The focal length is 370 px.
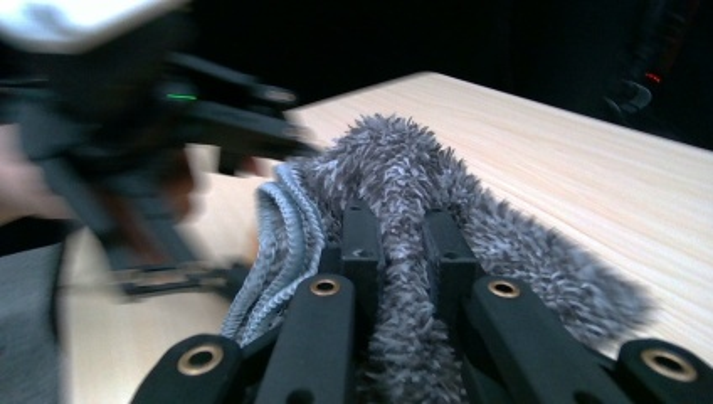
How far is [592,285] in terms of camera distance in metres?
0.090

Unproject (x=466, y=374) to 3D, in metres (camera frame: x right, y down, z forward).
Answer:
(0.021, 0.032, 0.068)

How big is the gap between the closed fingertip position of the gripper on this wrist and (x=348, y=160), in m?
0.023

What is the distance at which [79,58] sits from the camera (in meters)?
0.096

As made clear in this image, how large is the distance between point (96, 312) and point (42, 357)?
3.540 feet

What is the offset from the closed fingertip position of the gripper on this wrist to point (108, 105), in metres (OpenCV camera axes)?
(-0.089, -0.038, 0.005)

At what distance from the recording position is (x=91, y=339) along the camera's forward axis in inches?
9.61

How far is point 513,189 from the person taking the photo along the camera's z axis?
0.361m

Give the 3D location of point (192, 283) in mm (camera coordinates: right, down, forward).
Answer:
(-58, 29, 129)

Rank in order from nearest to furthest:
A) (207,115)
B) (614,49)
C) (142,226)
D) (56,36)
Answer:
(56,36) → (142,226) → (207,115) → (614,49)

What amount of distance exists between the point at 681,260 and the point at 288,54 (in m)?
0.795

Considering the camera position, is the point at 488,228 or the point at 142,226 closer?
the point at 488,228

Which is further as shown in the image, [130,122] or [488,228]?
[130,122]

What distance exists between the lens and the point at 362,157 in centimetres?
11.6

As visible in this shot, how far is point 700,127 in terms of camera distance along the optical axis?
4.544ft

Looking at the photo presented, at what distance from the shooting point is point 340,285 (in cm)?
6.8

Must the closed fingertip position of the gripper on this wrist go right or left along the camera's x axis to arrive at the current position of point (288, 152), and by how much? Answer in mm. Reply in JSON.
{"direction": "left", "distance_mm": 41}

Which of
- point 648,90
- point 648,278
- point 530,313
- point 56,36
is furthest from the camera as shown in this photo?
point 648,90

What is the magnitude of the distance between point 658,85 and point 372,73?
1302mm

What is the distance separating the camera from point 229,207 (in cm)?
36.2

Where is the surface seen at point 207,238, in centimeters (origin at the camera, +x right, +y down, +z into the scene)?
(-13.2, 3.2, 32.5)

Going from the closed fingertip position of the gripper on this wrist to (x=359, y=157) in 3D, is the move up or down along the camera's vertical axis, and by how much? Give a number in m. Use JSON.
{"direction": "up", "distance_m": 0.021}

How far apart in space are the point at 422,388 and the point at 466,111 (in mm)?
510

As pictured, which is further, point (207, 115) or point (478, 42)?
point (478, 42)

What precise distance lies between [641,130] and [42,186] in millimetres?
1905

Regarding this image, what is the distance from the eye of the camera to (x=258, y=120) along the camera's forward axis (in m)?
0.165
